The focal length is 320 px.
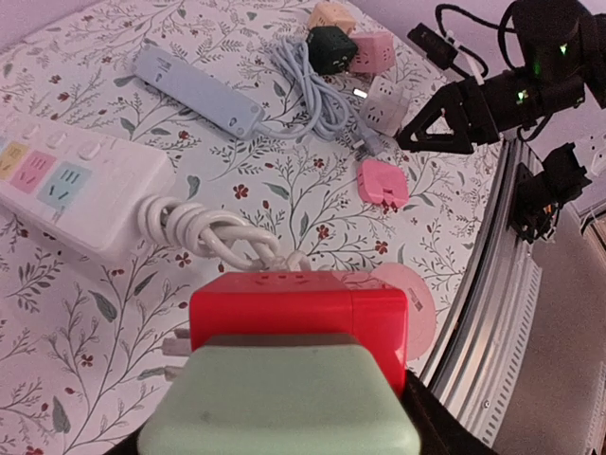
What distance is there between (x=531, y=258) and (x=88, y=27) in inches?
31.99

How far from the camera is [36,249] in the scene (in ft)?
0.759

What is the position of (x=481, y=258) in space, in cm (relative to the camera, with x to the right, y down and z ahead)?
(26.4, 5.1, 41.9)

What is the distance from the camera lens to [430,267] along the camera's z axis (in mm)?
375

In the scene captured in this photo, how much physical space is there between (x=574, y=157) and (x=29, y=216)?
2.224 feet

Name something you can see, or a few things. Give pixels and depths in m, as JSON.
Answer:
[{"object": "pale green plastic block", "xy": [285, 398], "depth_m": 0.050}]

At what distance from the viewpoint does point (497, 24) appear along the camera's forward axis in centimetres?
50.7

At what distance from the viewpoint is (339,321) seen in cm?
7.9

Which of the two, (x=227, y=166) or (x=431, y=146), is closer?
(x=431, y=146)

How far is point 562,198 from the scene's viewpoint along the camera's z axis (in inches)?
16.82

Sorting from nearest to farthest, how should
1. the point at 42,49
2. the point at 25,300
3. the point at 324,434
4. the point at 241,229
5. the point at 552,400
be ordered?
the point at 324,434, the point at 241,229, the point at 25,300, the point at 42,49, the point at 552,400

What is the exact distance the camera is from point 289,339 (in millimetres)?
73

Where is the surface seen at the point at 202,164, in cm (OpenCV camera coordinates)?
(-10.4, -6.2, 32.6)

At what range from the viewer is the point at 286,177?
0.355 m

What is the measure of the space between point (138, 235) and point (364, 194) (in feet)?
0.871

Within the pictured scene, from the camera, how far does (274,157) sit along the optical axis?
361mm

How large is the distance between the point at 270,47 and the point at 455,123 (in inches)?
12.42

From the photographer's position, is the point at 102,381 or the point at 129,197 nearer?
the point at 129,197
